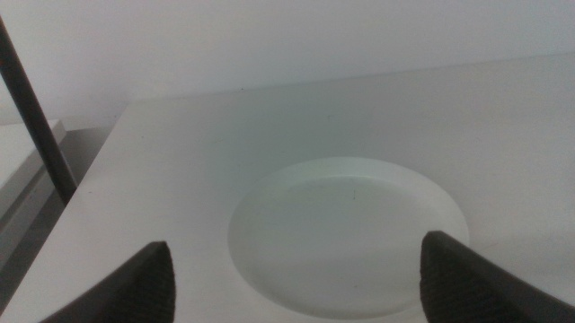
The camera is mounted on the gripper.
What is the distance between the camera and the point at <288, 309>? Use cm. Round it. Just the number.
28
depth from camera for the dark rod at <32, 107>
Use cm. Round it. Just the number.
37
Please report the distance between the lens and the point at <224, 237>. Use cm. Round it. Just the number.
36
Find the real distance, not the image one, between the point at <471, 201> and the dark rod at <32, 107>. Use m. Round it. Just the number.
0.41
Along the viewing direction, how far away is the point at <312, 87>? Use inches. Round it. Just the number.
25
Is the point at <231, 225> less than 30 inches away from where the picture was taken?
yep
